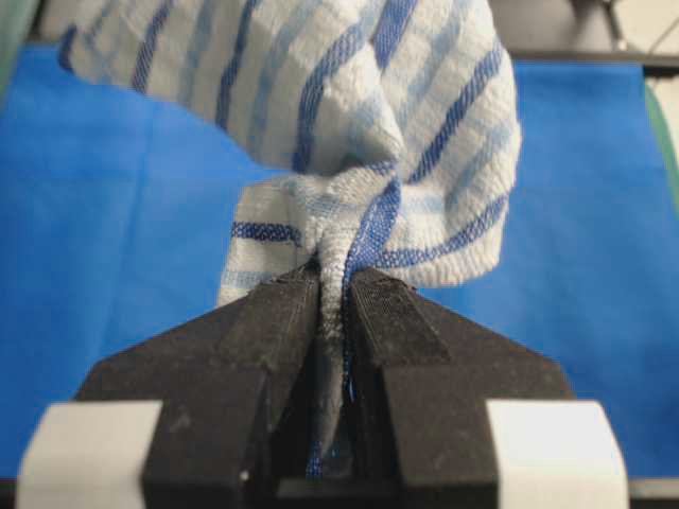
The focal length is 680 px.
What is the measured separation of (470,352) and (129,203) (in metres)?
0.580

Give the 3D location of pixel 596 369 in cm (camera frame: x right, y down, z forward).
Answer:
(21.8, 9.7, 54.5)

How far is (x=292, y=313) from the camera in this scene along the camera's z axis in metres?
0.109

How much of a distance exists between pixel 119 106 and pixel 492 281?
0.416 metres

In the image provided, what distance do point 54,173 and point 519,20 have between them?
54.3 cm

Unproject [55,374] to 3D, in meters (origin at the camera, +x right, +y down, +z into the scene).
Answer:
(-0.216, 0.099, 0.535)

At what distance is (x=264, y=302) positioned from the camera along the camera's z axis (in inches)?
4.48

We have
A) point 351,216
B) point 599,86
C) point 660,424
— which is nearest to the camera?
point 351,216

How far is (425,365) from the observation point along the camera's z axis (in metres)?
0.087

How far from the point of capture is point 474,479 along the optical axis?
7.0 cm

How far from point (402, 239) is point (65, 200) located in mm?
554

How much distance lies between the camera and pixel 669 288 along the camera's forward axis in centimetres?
58.8

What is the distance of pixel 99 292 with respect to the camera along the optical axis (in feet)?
1.898

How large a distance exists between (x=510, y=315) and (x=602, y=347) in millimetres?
77

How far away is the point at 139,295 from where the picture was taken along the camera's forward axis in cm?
57.8

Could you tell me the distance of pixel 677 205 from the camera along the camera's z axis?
64.1 cm

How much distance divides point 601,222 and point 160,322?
0.409 metres

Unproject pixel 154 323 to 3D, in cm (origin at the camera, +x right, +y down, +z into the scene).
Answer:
(-14.4, 6.2, 56.3)

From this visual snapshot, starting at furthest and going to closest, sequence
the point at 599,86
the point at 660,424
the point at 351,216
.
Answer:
1. the point at 599,86
2. the point at 660,424
3. the point at 351,216

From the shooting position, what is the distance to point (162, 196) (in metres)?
0.638

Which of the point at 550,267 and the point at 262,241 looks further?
the point at 550,267

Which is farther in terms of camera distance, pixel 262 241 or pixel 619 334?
pixel 619 334

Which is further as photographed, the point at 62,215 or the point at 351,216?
the point at 62,215
